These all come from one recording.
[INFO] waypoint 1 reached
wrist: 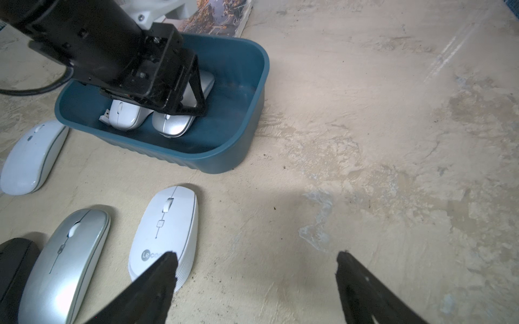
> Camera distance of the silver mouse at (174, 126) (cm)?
~24.9 centimeters
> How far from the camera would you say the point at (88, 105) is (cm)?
~25.0 centimeters
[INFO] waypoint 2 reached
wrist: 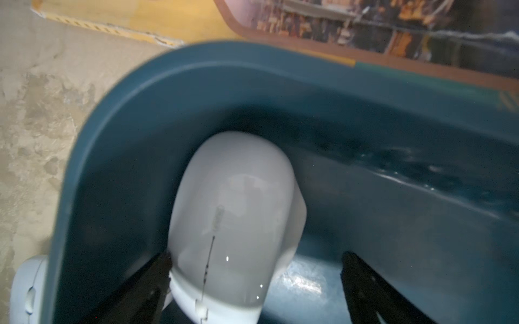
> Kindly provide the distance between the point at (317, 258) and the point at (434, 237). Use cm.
~6.2 centimeters
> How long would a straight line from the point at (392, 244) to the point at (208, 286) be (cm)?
~9.9 centimeters
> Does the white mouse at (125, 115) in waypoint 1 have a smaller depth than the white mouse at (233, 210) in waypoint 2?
No
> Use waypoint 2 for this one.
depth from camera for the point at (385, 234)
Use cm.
~10.0 centimeters
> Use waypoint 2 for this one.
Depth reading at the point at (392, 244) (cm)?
~10.0 centimeters
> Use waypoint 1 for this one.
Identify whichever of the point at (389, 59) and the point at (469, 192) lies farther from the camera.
The point at (389, 59)
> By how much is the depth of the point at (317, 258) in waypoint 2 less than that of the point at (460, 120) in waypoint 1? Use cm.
11.6 centimeters
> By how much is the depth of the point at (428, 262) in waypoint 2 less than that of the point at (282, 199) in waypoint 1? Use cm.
10.9 centimeters
